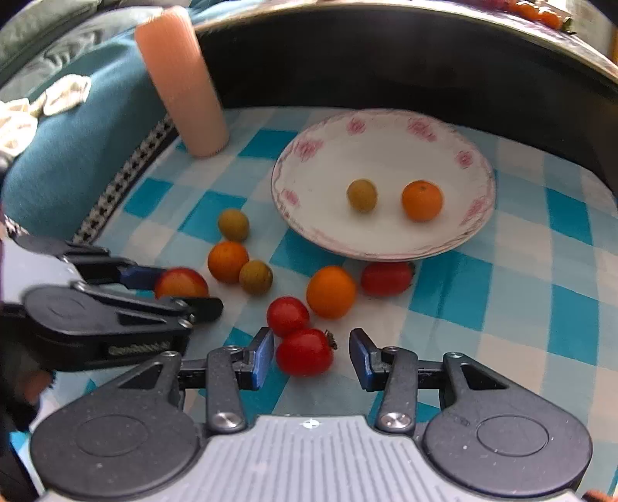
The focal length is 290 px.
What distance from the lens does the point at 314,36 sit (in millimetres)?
232

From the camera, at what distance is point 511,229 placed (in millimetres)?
201

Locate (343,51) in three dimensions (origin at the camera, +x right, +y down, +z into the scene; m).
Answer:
(0.035, -0.230, 0.241)

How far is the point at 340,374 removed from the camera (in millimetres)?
176

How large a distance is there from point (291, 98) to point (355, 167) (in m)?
0.16

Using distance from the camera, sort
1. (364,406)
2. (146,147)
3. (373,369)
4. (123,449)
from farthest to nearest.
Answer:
1. (146,147)
2. (364,406)
3. (373,369)
4. (123,449)

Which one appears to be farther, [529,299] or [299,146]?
[299,146]

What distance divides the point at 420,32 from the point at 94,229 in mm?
412

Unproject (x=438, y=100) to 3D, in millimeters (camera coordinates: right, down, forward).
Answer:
(138, -180, 248)

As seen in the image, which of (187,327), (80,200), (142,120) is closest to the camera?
(187,327)

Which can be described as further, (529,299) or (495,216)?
(495,216)

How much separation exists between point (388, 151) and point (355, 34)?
0.13 m

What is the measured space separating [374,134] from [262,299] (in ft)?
0.64

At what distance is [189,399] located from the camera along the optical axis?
18.0cm

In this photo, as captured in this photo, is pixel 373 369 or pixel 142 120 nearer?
pixel 373 369

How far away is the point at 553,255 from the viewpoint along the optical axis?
0.590 ft

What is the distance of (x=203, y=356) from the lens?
7.74 inches

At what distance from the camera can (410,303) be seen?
19.1cm

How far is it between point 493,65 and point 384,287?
240 millimetres

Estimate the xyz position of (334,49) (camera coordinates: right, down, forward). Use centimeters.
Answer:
(2.6, -23.3, 24.1)

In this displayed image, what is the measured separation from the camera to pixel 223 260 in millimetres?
209

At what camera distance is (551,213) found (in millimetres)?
198

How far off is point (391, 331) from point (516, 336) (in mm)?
94
